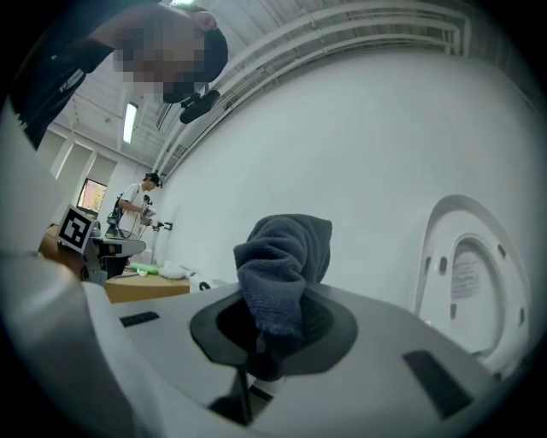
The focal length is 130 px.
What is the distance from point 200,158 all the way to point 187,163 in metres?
0.588

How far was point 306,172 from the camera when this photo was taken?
55.6cm

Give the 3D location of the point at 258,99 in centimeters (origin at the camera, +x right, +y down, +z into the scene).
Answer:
(-21.1, -127.8, 111.2)

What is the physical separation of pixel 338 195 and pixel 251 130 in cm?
91.3

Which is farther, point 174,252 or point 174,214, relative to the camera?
point 174,214

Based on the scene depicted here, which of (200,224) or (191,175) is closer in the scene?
(200,224)

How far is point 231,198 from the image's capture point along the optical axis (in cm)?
81.0

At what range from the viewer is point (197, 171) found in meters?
1.350

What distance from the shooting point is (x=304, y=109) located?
683 mm

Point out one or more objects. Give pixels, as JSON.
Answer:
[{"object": "cloth", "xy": [287, 257]}]

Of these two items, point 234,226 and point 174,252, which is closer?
point 234,226

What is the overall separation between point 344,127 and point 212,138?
1.622 m

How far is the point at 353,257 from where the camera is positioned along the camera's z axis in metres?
0.377

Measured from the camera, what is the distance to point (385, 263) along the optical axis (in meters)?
0.319

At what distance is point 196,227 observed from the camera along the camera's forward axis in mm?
999

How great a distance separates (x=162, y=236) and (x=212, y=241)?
1.668 metres

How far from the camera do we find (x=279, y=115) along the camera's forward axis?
79.9 cm

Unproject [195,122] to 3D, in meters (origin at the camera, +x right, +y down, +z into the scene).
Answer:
(-1.179, -1.351, 1.419)
